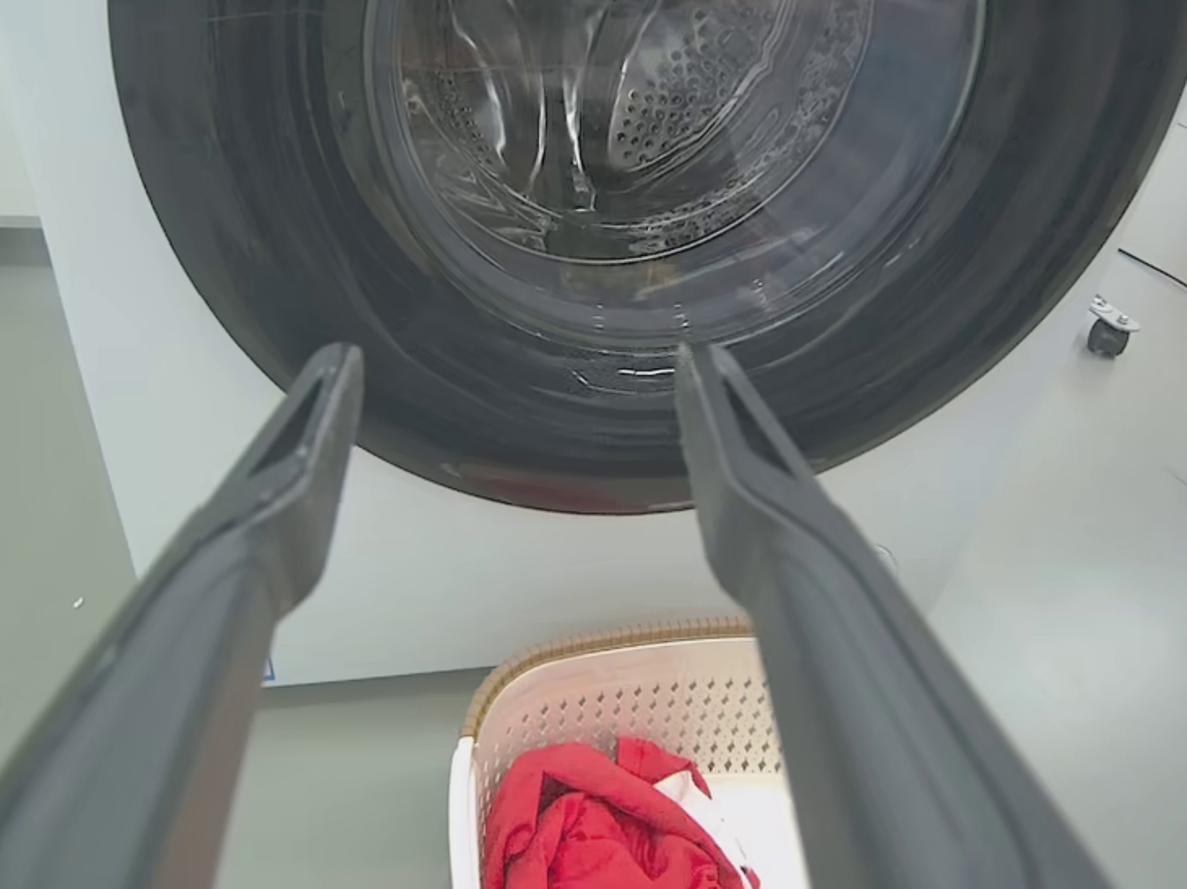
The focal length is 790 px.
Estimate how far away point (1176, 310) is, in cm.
132.2
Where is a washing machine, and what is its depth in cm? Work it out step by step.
Position in the image: (580, 46)
Endpoints: (41, 204), (1126, 204)
Span in pixels = 1126 - 41 = 1085 px
True span ≈ 56.2 cm
Distance from the camera = focal length · true span / span in pixels = 790 · 56.2 / 1085 = 40.9 cm
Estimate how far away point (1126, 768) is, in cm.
61.4
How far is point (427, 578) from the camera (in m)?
0.56
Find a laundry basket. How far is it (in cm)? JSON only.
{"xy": [660, 683], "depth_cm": 51.9}
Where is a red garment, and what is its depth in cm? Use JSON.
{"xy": [587, 833], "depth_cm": 42.3}
